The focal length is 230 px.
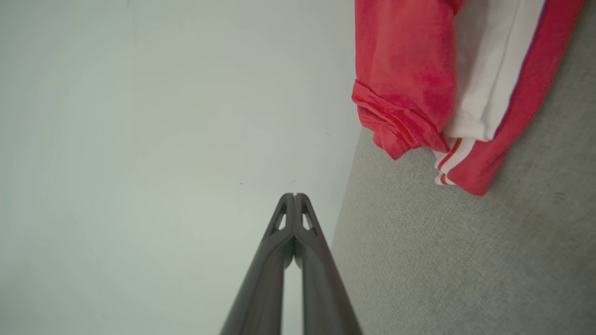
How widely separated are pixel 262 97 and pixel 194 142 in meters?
0.238

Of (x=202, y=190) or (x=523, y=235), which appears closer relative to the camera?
(x=523, y=235)

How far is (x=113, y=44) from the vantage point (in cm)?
53.9

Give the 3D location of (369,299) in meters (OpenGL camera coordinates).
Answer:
(0.102, -0.159, -0.320)

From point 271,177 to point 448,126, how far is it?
589mm

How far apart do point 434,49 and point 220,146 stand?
2.029ft

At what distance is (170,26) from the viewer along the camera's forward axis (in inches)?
20.66

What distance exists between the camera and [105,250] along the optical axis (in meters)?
0.804

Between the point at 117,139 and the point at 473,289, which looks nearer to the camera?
the point at 473,289

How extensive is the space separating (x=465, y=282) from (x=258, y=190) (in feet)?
2.046

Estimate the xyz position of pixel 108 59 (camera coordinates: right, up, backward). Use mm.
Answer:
(-469, 319, -554)

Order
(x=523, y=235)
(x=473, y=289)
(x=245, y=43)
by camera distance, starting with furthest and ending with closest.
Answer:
(x=245, y=43) > (x=473, y=289) > (x=523, y=235)

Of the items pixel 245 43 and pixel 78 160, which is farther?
pixel 78 160

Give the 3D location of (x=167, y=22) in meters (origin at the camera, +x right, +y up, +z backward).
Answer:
(-0.301, 0.385, -0.520)

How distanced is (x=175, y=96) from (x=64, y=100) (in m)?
0.309

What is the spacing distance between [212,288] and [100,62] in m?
0.841

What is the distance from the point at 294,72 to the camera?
56.8 centimetres

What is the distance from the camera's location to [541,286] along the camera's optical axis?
110mm

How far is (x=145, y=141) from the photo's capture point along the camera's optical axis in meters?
0.654

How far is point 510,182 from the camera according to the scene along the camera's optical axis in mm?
128

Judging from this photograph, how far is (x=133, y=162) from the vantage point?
0.682 metres

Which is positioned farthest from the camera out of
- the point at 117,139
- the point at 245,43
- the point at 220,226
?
the point at 220,226

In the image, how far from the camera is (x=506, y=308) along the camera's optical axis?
128 mm
